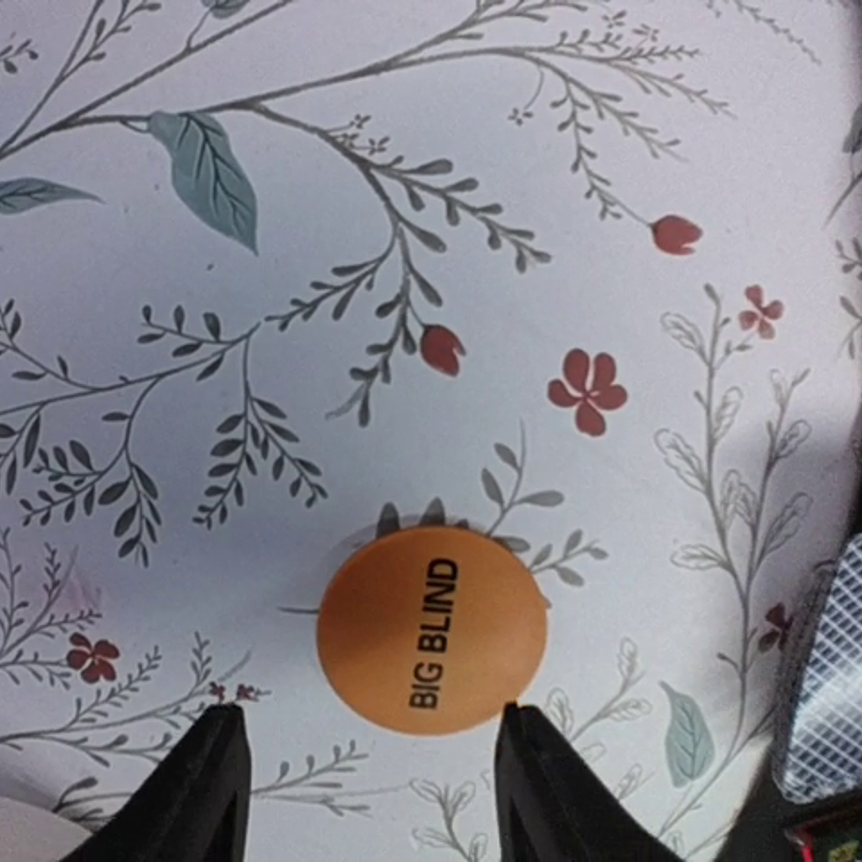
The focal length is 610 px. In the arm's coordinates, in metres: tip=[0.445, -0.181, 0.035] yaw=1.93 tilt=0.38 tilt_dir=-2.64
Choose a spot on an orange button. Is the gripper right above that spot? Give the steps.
Orange button: at (430, 625)
Where the gripper would land: (379, 667)
Offset right in the image: about 0.010 m
Offset up in the image: about 0.010 m
Image right, in the arm's axes = (cos(yaw), sin(yaw)) = (cos(1.93), sin(1.93)) = (-0.352, 0.936)
Image up, in the arm's axes = (-sin(yaw), cos(yaw)) = (-0.936, -0.352)
Move = offset right * image right + offset up * image up = 0.010 * (-0.352, 0.936) + 0.010 * (-0.936, -0.352) = (-0.013, 0.006) m
Target = tip + move = (0.445, -0.181) + (-0.013, 0.006) = (0.432, -0.175) m
Distance to move = sqrt((-0.013)^2 + 0.006^2) = 0.014 m
Lined up (within 0.02 m)? 0.014 < 0.02, so yes
